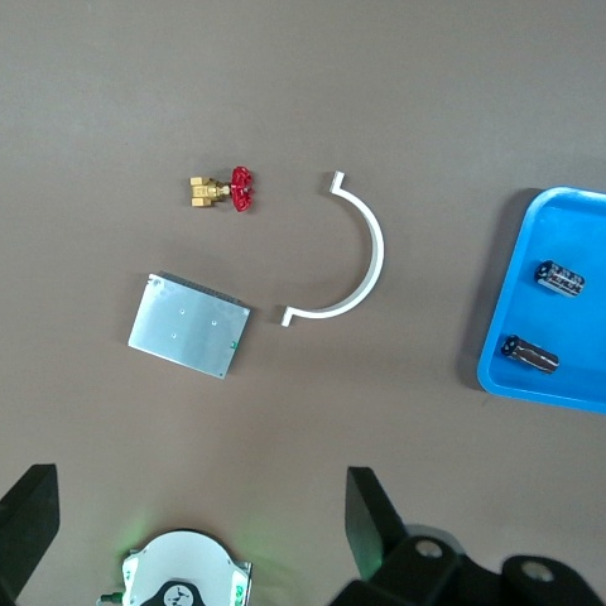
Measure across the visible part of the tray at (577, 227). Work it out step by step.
Real size ≈ 26.4 cm
Edge pixels: (553, 404), (589, 192)
Apparent size = sqrt((589 - 553)^2 + (404 - 192)^2) = 215 px
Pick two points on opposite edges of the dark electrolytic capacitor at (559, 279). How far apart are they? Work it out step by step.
Real size ≈ 5.6 cm
Edge pixels: (537, 268), (581, 290)
Apparent size = sqrt((581 - 537)^2 + (290 - 268)^2) = 49 px
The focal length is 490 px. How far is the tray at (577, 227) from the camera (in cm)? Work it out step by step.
Distance = focal length * real size / apparent size = 490 * 26.4 / 215 = 60.2 cm
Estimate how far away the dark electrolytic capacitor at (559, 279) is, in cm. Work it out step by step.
Distance = focal length * real size / apparent size = 490 * 5.6 / 49 = 56.0 cm
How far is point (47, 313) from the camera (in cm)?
65.2
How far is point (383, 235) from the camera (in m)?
0.61
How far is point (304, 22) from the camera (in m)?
0.55
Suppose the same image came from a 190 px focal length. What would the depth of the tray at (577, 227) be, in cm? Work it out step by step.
Distance = focal length * real size / apparent size = 190 * 26.4 / 215 = 23.3 cm
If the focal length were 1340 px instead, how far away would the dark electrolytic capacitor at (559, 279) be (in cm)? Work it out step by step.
Distance = focal length * real size / apparent size = 1340 * 5.6 / 49 = 153.1 cm
